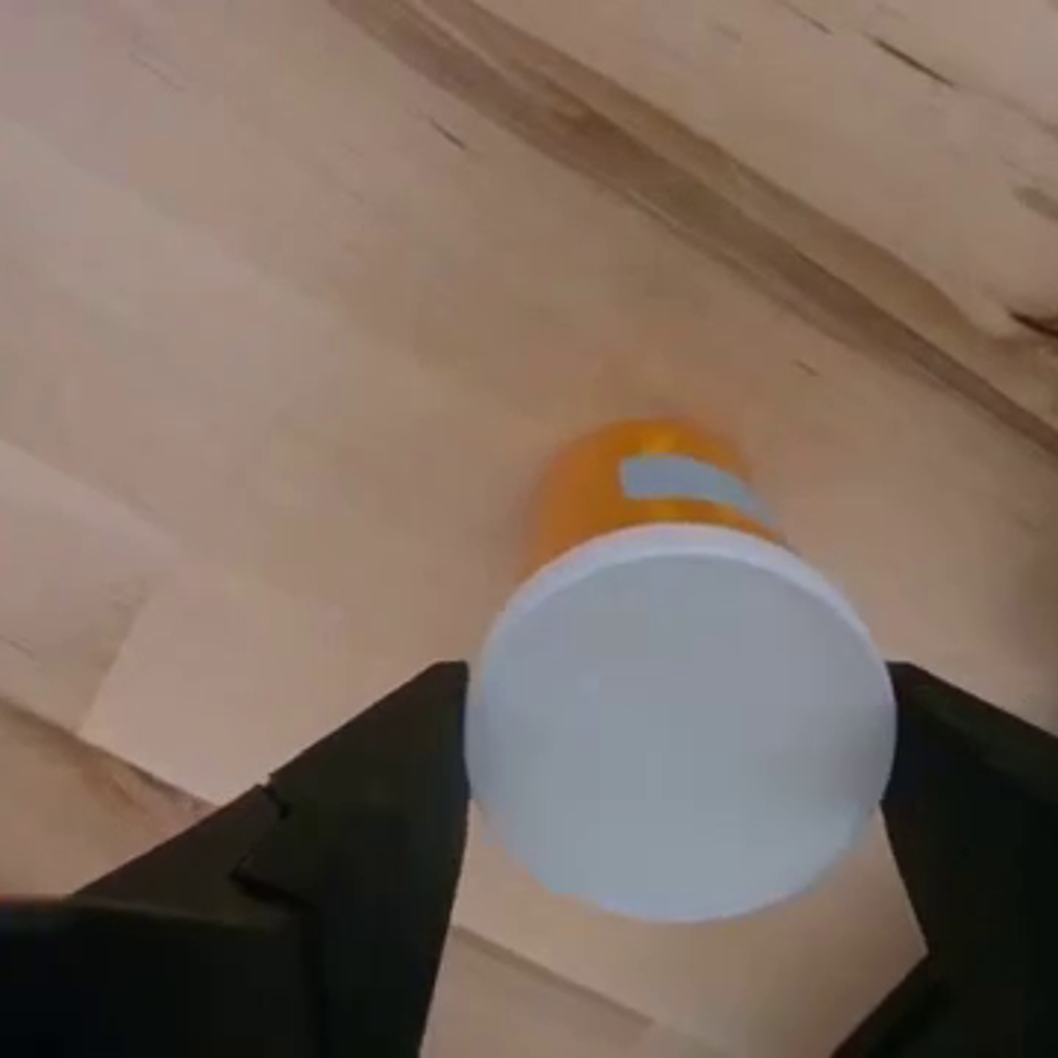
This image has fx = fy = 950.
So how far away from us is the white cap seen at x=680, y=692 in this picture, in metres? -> 0.093 m from the camera.
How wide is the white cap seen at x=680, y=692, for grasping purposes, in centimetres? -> roughly 4.2 cm
